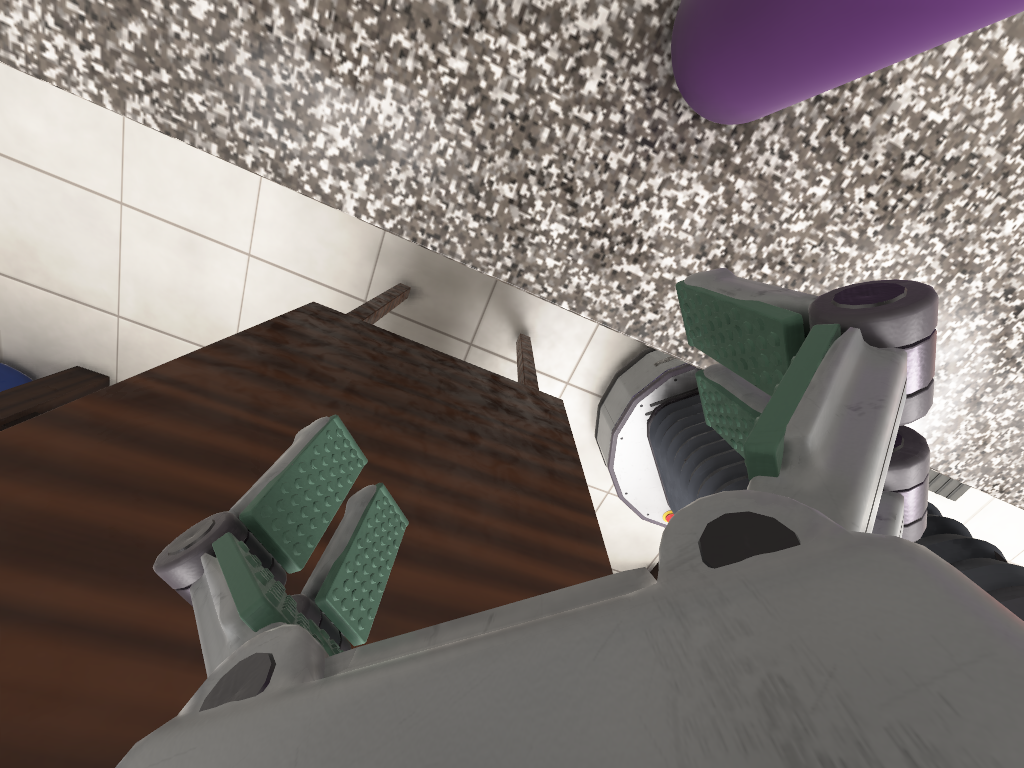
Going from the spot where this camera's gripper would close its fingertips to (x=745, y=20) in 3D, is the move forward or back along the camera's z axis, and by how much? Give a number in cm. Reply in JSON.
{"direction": "forward", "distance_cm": 3.7}

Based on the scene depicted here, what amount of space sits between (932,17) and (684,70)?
129 millimetres

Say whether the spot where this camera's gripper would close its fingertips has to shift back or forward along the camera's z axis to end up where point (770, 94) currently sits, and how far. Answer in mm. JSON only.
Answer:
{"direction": "forward", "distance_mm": 62}

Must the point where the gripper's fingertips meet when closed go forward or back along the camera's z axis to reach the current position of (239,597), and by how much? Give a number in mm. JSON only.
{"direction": "back", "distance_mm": 69}

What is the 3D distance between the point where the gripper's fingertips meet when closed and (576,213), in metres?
0.198

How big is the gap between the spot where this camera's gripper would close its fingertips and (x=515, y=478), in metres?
0.333

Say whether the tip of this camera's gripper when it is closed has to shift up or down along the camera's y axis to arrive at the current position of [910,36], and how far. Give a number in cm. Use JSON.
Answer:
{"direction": "up", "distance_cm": 12.7}

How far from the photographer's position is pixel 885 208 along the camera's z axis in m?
0.270

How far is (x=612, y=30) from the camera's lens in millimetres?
231

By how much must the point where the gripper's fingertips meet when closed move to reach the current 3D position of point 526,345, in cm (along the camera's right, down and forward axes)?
(3.9, -12.5, 100.1)

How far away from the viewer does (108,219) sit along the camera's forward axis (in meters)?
1.095

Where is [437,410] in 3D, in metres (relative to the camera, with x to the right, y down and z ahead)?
(-0.099, 0.035, 0.510)

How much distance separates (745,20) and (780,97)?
1.75 inches

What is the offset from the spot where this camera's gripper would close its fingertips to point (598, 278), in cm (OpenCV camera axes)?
(6.1, -9.1, 15.9)

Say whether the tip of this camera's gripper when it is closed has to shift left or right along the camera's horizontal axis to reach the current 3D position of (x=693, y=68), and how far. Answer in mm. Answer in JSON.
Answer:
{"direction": "right", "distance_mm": 97}

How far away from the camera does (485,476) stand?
0.427m

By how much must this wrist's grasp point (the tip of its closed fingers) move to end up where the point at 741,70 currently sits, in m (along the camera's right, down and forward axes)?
(0.107, -0.163, 0.057)

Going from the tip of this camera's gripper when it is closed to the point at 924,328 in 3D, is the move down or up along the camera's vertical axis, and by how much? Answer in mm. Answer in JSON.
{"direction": "up", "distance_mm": 20}

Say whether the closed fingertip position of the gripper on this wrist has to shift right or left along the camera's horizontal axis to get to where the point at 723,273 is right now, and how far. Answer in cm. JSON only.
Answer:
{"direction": "right", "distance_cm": 5.1}
